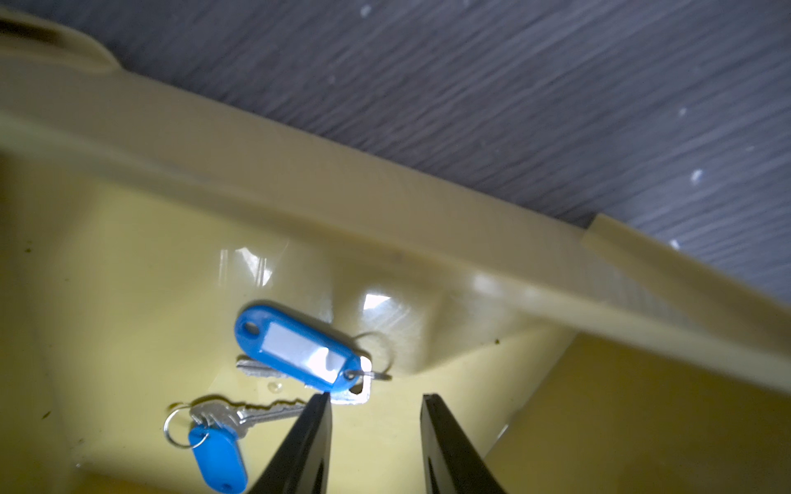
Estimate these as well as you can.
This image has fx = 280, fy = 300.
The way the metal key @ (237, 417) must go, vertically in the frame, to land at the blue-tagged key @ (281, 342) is up.
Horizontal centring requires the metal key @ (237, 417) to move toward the right.
